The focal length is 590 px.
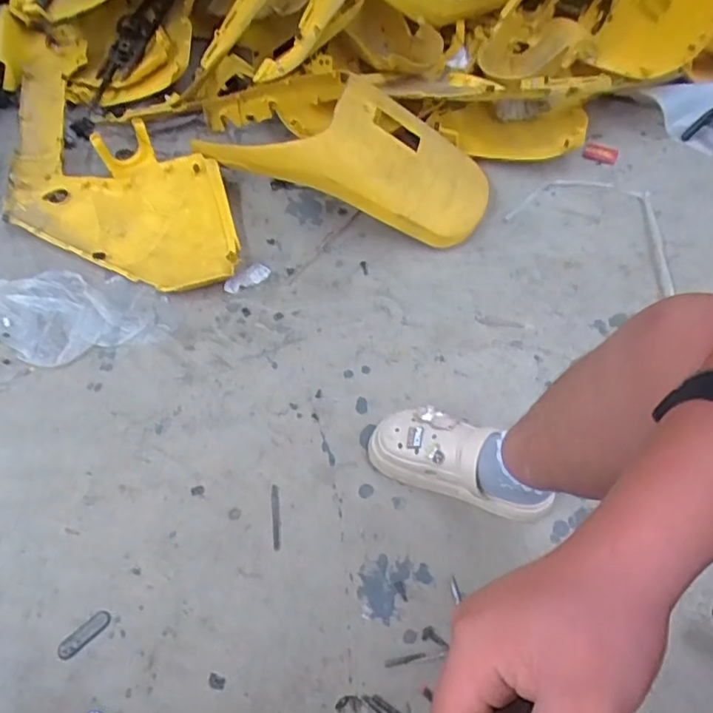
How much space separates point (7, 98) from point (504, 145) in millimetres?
1152

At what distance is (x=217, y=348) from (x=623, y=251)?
2.581 ft

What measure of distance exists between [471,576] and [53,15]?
1.58m

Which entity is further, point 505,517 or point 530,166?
point 530,166

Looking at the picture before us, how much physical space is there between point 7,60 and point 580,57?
137.8 centimetres

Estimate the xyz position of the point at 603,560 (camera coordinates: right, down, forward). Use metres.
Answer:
(0.107, 0.088, 0.253)

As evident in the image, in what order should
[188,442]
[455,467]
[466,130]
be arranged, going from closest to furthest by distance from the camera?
1. [455,467]
2. [188,442]
3. [466,130]

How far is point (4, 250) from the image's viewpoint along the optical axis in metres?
1.15

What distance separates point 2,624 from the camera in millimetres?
771

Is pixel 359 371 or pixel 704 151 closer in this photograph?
pixel 359 371

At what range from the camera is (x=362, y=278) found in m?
1.09

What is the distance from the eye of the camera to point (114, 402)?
95.7cm

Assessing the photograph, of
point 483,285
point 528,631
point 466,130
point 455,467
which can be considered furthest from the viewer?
point 466,130

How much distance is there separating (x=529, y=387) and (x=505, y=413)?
6.0 cm

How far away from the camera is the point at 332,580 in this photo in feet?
2.58

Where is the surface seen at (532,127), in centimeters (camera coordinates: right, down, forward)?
(38.9, -50.7, 130.0)

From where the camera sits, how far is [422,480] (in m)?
0.85

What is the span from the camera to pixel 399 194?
105.3 centimetres

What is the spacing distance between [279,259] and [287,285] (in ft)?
0.20

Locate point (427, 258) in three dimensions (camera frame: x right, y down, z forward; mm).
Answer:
(136, -186, 1113)

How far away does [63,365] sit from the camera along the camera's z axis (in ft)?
3.26

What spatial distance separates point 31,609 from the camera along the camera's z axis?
30.78 inches

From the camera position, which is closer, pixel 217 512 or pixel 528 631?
pixel 528 631
